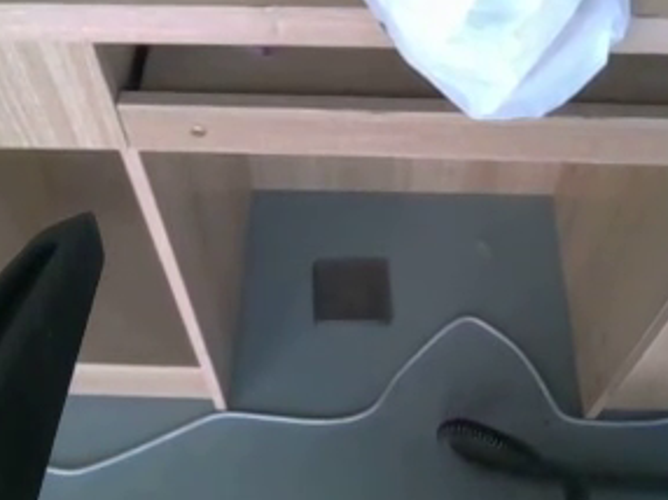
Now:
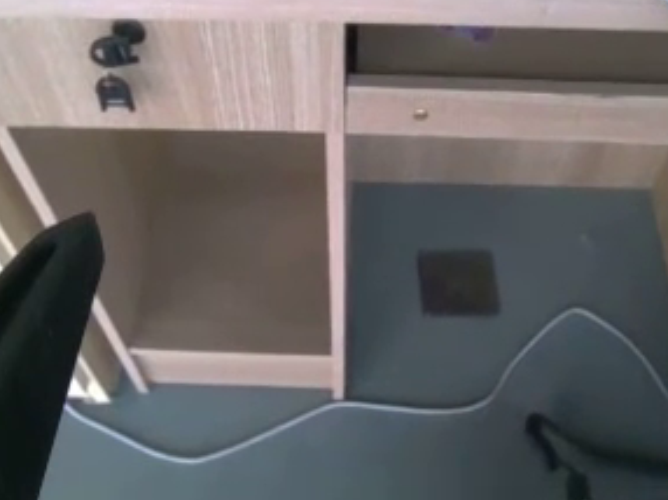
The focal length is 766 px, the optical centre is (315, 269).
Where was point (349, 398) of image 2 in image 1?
[232, 408]
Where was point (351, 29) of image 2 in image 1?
[119, 47]
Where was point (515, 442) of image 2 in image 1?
[395, 452]
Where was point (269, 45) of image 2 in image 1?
[26, 65]
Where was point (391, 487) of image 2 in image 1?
[268, 497]
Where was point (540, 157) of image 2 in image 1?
[438, 165]
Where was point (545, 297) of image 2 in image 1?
[438, 306]
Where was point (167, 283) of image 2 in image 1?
hidden
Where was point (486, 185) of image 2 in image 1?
[388, 193]
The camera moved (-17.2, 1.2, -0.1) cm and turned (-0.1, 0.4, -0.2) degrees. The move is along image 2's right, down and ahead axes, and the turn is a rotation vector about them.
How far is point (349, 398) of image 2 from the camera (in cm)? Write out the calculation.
In image 1: (232, 408)
Lens distortion: small
With the camera's turn undone = (232, 408) rotated by (0.1, -0.4, 0.2) degrees = (226, 406)
Shift in x = 226 - 349 = -123 px
Pixels from centre = 226 - 315 = -89 px
Depth = (focal length · move right - pixels from centre · move ahead) / shift = (766 · (-17.2) - (-89) · (-0.1)) / (-123) = (-13175.2 - 8.9) / (-123) = -13184.1 / (-123) = 107.2 cm
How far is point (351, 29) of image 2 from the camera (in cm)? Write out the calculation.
In image 1: (119, 47)
Lens distortion: small
With the camera's turn undone = (119, 47) rotated by (0.1, -0.4, 0.2) degrees = (114, 44)
Shift in x = 114 - 351 = -237 px
Pixels from centre = 114 - 315 = -201 px
Depth = (focal length · move right - pixels from centre · move ahead) / shift = (766 · (-17.2) - (-201) · (-0.1)) / (-237) = (-13175.2 - 20.1) / (-237) = -13195.3 / (-237) = 55.7 cm
